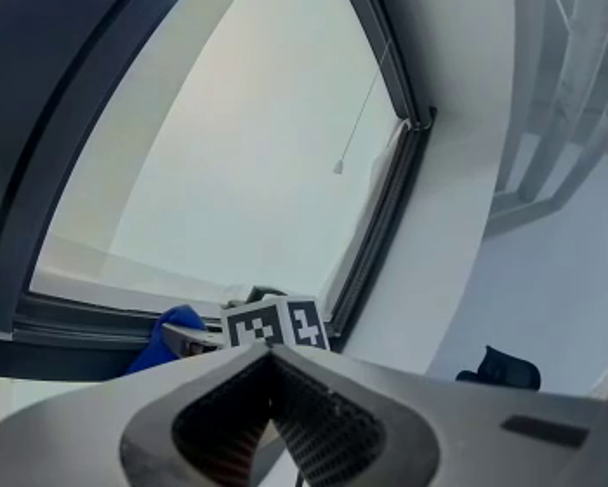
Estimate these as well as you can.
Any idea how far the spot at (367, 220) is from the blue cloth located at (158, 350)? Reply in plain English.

0.703 meters or so.

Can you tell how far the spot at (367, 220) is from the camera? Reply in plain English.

That's 0.841 meters.

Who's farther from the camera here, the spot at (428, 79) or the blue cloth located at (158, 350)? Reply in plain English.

The spot at (428, 79).

